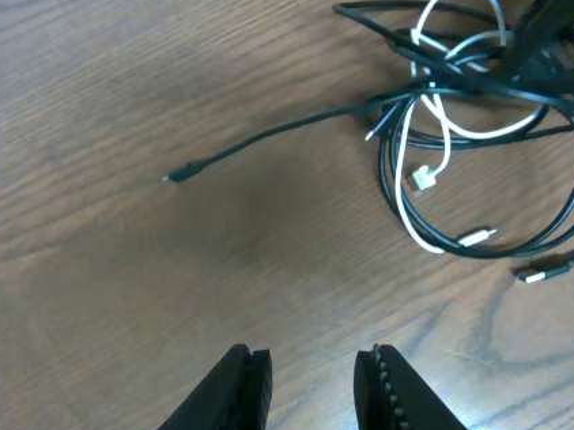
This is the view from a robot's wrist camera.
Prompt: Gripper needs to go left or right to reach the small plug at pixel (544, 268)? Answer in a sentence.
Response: Relative to the gripper, the small plug at pixel (544, 268) is on the right.

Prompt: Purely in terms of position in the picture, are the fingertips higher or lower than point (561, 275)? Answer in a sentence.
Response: In the picture, the fingertips appear lower than point (561, 275).

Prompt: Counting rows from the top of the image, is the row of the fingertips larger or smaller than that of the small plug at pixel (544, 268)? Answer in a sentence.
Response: The row number is larger for the fingertips.

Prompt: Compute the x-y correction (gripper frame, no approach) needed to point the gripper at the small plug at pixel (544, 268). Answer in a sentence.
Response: In the tool frame, pointing the fingers straight at the small plug at pixel (544, 268) calls for a shift of 0.155 meters to the right and 0.090 meters down.

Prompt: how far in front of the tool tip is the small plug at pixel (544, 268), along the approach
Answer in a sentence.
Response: Projected onto the approach axis, the distance from the fingertips to the small plug at pixel (544, 268) comes to 0.178 meters.

